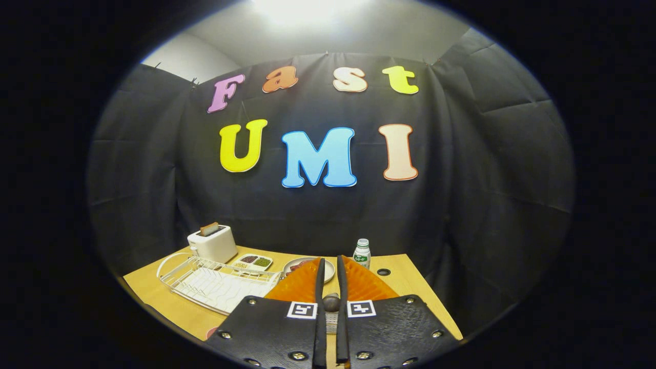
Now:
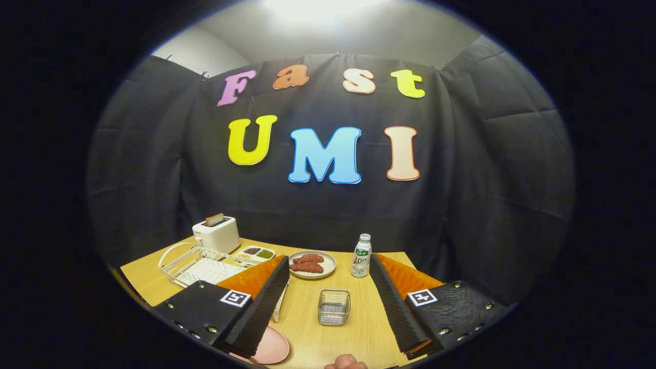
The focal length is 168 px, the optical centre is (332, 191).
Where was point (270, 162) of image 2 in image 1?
[262, 167]
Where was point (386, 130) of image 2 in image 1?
[381, 129]
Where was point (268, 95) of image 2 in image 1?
[257, 98]
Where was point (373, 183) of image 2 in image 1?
[370, 184]
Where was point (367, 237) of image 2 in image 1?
[365, 242]
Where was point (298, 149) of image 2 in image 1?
[290, 153]
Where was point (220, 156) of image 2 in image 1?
[212, 164]
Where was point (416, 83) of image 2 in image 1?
[408, 79]
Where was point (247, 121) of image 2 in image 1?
[238, 126]
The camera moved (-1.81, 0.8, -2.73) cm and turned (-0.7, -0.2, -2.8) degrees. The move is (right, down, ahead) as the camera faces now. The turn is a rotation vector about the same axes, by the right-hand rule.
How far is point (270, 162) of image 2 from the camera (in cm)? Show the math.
Match in image 1: (262, 167)
Lens distortion: small
With the camera's turn undone = (262, 167) rotated by (0.7, 0.2, 2.8) degrees = (264, 162)
Disparity in x = 264 - 270 = -6 px, too small to triangulate
Depth by eye ≈ 75.4 cm
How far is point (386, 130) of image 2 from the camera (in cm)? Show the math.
Match in image 1: (381, 129)
Lens distortion: too large to triangulate
Depth by eye ≈ 70.2 cm
